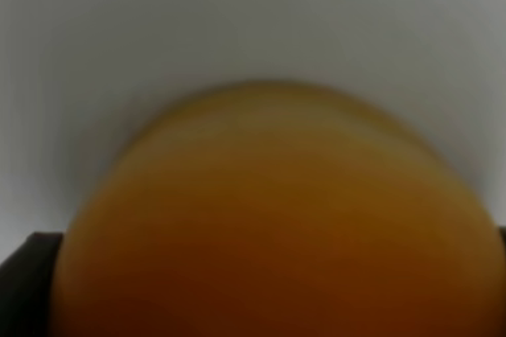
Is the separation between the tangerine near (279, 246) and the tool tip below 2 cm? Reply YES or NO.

NO

